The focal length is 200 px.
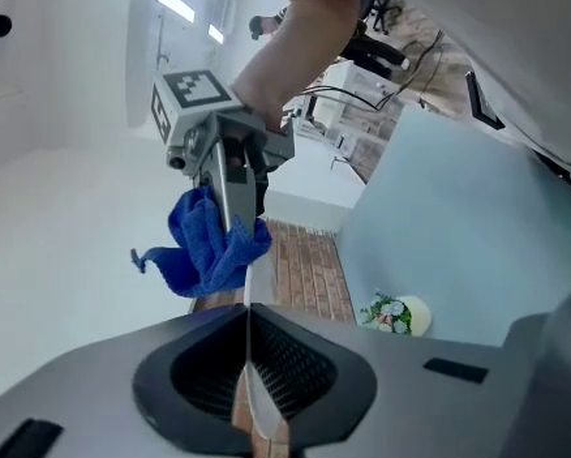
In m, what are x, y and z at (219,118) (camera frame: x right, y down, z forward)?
(-0.054, -0.096, 0.147)

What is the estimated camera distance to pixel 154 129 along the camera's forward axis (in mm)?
907

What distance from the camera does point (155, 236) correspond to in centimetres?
64.4

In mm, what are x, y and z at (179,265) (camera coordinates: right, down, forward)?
(-83, 31, 143)

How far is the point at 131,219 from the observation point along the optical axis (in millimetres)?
652

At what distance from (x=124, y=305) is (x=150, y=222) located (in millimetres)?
367

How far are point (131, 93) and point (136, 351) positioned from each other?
1.338 metres

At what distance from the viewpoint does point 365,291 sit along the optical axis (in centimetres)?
82.8

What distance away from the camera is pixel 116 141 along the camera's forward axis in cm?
79.1

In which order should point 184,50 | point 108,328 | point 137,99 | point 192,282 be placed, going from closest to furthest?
point 192,282 → point 108,328 → point 137,99 → point 184,50

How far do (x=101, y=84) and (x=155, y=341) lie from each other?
1405 mm

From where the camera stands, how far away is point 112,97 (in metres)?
0.699

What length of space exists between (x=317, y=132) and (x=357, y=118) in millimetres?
818

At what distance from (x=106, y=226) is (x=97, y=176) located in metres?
0.446

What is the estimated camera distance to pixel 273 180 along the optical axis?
1150mm

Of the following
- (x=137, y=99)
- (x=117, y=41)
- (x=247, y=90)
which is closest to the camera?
(x=247, y=90)

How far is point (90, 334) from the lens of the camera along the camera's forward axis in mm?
334

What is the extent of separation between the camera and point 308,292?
0.870 metres

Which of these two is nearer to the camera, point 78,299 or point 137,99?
point 78,299

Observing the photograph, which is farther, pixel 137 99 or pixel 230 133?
pixel 137 99

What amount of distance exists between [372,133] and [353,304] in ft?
7.452

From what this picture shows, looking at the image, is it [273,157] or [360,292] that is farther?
[360,292]

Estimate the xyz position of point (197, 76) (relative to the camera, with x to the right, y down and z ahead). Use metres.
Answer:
(-0.079, -0.146, 0.143)
